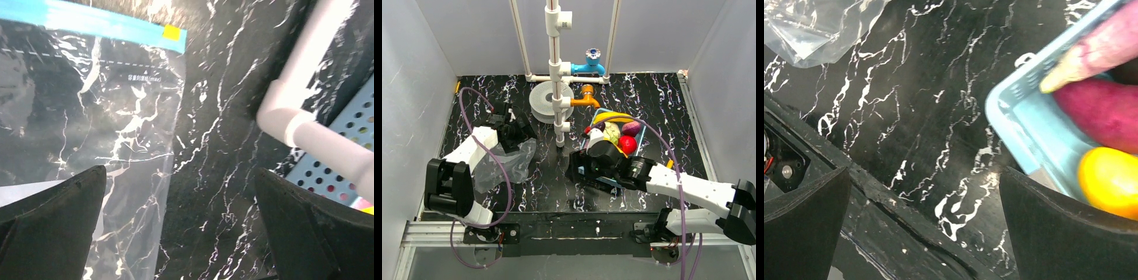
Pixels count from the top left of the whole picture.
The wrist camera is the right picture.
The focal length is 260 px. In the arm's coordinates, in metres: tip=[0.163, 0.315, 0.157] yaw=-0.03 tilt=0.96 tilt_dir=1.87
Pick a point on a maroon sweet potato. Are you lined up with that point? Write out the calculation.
Maroon sweet potato: at (1128, 113)
Where the gripper would land, going straight down: (979, 157)
Gap right in the image ≈ 0.120 m
Gap up in the image ≈ 0.037 m
Image right, in the arm's axes = (cos(yaw), sin(yaw)) = (cos(-0.03), sin(-0.03)) = (1.000, -0.030)
Image up, in the arm's axes = (-sin(yaw), cos(yaw)) = (0.030, 1.000)
Move = gap right × image right + gap up × image up = 0.120 × (1.000, -0.030) + 0.037 × (0.030, 1.000) = (0.121, 0.033) m
Target = tip + move = (0.163, 0.315) + (0.121, 0.033) = (0.284, 0.348) m
Length of the move = √(0.121² + 0.033²) = 0.125 m
Lined up (within 0.02 m)? 0.125 ≥ 0.02, so no
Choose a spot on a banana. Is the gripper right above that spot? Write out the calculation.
Banana: at (1134, 184)
Where the gripper would land, going straight down: (979, 157)
Gap right in the image ≈ 0.125 m
Gap up in the image ≈ -0.015 m
Image right, in the arm's axes = (cos(yaw), sin(yaw)) = (cos(-0.03), sin(-0.03)) = (1.000, -0.030)
Image up, in the arm's axes = (-sin(yaw), cos(yaw)) = (0.030, 1.000)
Move = gap right × image right + gap up × image up = 0.125 × (1.000, -0.030) + (-0.015) × (0.030, 1.000) = (0.125, -0.019) m
Target = tip + move = (0.163, 0.315) + (0.125, -0.019) = (0.288, 0.296) m
Length of the move = √(0.125² + (-0.019)²) = 0.126 m
Lined up (within 0.02 m)? 0.126 ≥ 0.02, so no
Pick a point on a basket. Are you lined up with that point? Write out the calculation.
Basket: at (1026, 124)
Where the gripper would land, going straight down: (979, 157)
Gap right in the image ≈ 0.048 m
Gap up in the image ≈ 0.033 m
Image right, in the arm's axes = (cos(yaw), sin(yaw)) = (cos(-0.03), sin(-0.03)) = (1.000, -0.030)
Image up, in the arm's axes = (-sin(yaw), cos(yaw)) = (0.030, 1.000)
Move = gap right × image right + gap up × image up = 0.048 × (1.000, -0.030) + 0.033 × (0.030, 1.000) = (0.049, 0.032) m
Target = tip + move = (0.163, 0.315) + (0.049, 0.032) = (0.212, 0.347) m
Length of the move = √(0.049² + 0.032²) = 0.059 m
Lined up (within 0.02 m)? 0.059 ≥ 0.02, so no
